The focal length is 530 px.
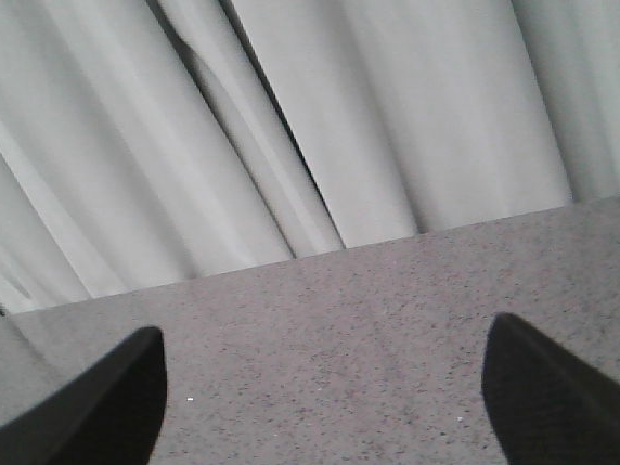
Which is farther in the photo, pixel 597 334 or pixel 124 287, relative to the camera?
pixel 124 287

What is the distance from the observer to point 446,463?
0.354 metres

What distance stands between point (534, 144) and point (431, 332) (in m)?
0.218

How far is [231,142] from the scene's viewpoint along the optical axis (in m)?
0.653

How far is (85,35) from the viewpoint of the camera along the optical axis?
644 millimetres

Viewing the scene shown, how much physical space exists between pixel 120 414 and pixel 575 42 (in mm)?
516

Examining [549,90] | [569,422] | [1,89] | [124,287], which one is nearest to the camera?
[569,422]

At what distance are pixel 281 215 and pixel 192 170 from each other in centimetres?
12.6

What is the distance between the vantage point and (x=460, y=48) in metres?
0.496

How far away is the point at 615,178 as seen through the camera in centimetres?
52.5

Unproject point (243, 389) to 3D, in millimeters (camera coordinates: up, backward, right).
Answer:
(-147, -508, -62)

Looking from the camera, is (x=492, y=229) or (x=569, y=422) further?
(x=492, y=229)

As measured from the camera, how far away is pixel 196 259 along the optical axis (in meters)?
0.772

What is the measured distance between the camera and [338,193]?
617mm

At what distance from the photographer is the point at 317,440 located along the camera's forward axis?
16.46 inches

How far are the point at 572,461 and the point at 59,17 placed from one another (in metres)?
0.721

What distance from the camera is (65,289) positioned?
873 mm

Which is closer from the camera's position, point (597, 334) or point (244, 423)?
point (597, 334)

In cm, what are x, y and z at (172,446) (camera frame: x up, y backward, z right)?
(-18.8, -48.4, -12.1)

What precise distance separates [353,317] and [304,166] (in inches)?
7.65

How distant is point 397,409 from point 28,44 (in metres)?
0.591

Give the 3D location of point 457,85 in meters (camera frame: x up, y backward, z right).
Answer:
(0.147, -0.522, 0.148)

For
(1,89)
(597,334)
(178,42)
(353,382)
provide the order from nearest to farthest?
(597,334) → (353,382) → (178,42) → (1,89)
